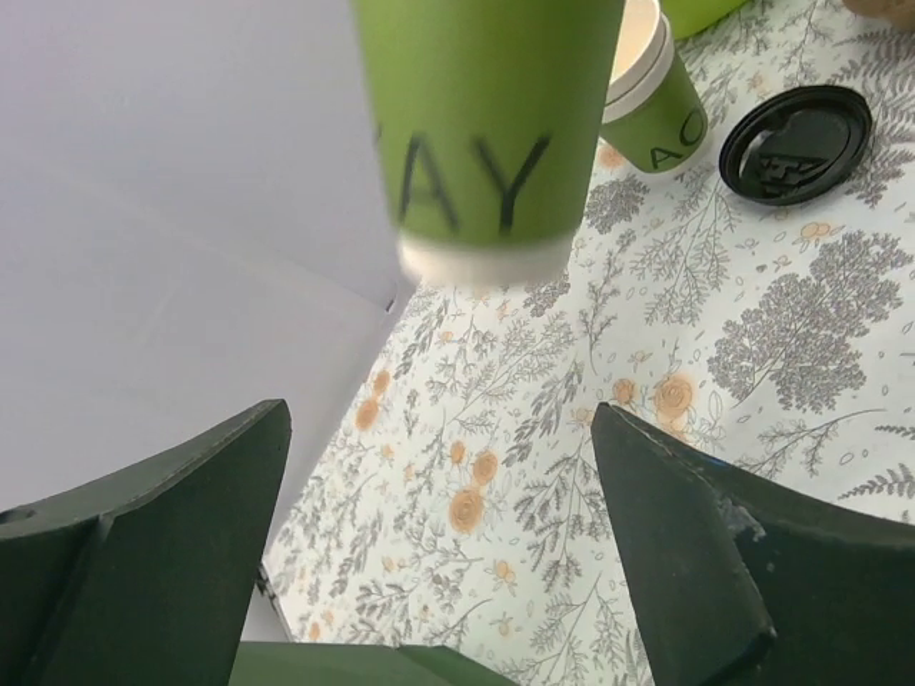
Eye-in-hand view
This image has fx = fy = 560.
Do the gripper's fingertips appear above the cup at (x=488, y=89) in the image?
No
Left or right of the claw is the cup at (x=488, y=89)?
Right
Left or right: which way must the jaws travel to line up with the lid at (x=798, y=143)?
Right
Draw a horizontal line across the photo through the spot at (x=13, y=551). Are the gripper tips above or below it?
Above
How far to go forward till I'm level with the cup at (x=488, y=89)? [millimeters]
About 64 mm
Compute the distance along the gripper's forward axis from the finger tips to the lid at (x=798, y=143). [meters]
About 0.281 m
